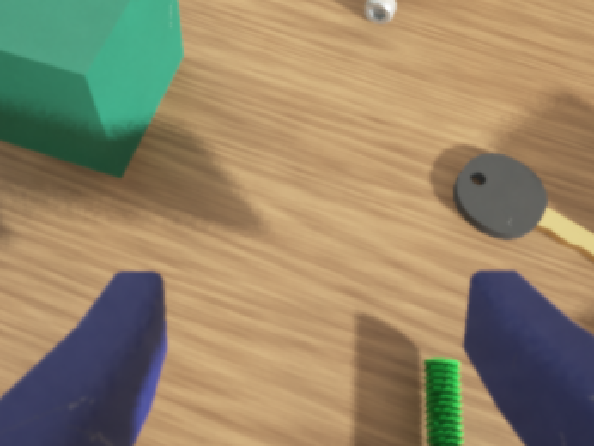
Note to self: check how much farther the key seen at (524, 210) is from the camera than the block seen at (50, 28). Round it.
4 cm.
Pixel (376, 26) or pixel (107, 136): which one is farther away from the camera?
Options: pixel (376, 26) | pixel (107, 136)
pixel (376, 26)
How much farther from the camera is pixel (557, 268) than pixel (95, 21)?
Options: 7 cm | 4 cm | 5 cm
4 cm
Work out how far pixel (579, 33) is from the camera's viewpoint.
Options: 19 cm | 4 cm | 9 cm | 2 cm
19 cm
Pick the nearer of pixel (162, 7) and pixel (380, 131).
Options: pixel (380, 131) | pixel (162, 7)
pixel (162, 7)
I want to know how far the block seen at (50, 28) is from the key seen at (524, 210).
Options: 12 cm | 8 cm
12 cm
